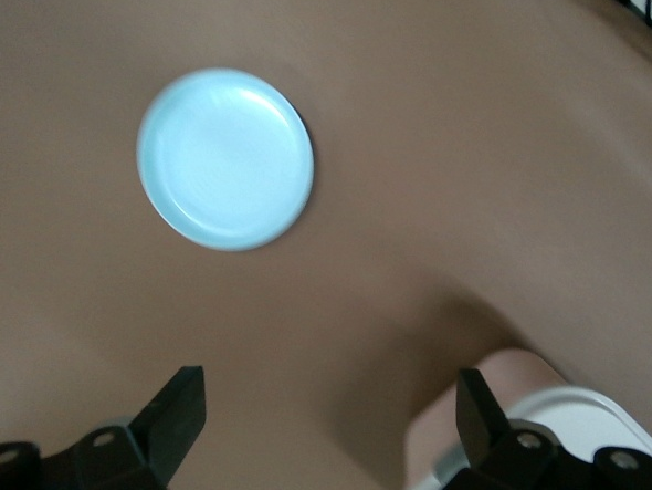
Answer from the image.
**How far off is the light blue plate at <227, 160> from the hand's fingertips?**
13.9 inches

